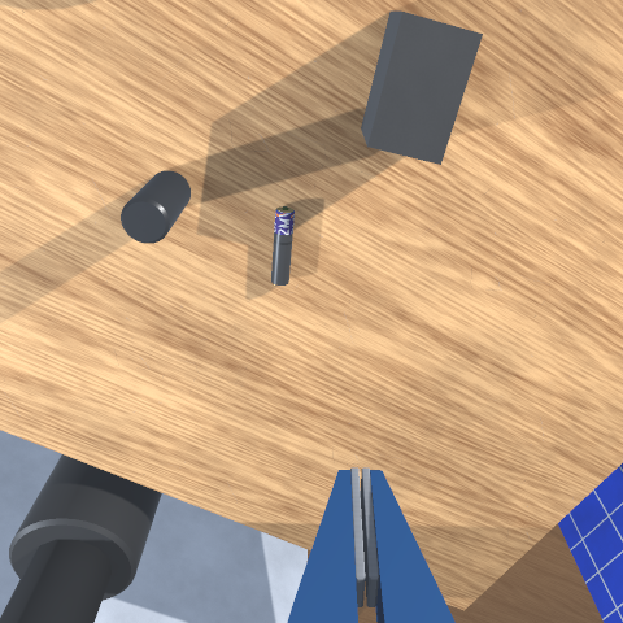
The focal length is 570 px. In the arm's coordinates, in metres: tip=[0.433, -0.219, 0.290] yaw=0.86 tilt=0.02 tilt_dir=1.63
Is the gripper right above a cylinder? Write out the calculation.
Cylinder: pixel (156, 207)
Where the gripper would land: (338, 240)
Offset right in the image ≈ -0.086 m
Offset up in the image ≈ 0.035 m
Image right, in the arm's axes = (cos(yaw), sin(yaw)) = (cos(0.86), sin(0.86)) = (0.652, 0.758)
Image up, in the arm's axes = (-sin(yaw), cos(yaw)) = (-0.758, 0.652)
Move = offset right × image right + offset up × image up = -0.086 × (0.652, 0.758) + 0.035 × (-0.758, 0.652) = (-0.083, -0.042) m
Goal = tip + move = (0.433, -0.219) + (-0.083, -0.042) = (0.350, -0.261) m
Length of the move = √((-0.083)² + (-0.042)²) = 0.093 m
Lined up (within 0.02 m)? 0.093 ≥ 0.02, so no
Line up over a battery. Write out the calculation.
Battery: pixel (282, 245)
Where the gripper would land: (338, 240)
Offset right in the image ≈ -0.031 m
Offset up in the image ≈ 0.001 m
Image right, in the arm's axes = (cos(yaw), sin(yaw)) = (cos(0.86), sin(0.86)) = (0.652, 0.758)
Image up, in the arm's axes = (-sin(yaw), cos(yaw)) = (-0.758, 0.652)
Move = offset right × image right + offset up × image up = -0.031 × (0.652, 0.758) + 0.001 × (-0.758, 0.652) = (-0.021, -0.023) m
Goal = tip + move = (0.433, -0.219) + (-0.021, -0.023) = (0.412, -0.242) m
Length of the move = √((-0.021)² + (-0.023)²) = 0.031 m
Lined up before moving (within 0.02 m)? 0.031 ≥ 0.02, so no
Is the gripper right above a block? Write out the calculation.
Block: pixel (418, 86)
Where the gripper would land: (338, 240)
Offset right in the image ≈ 0.031 m
Offset up in the image ≈ 0.089 m
Image right, in the arm's axes = (cos(yaw), sin(yaw)) = (cos(0.86), sin(0.86)) = (0.652, 0.758)
Image up, in the arm's axes = (-sin(yaw), cos(yaw)) = (-0.758, 0.652)
Move = offset right × image right + offset up × image up = 0.031 × (0.652, 0.758) + 0.089 × (-0.758, 0.652) = (-0.047, 0.082) m
Goal = tip + move = (0.433, -0.219) + (-0.047, 0.082) = (0.386, -0.137) m
Length of the move = √((-0.047)² + 0.082²) = 0.095 m
Lined up (within 0.02 m)? 0.095 ≥ 0.02, so no
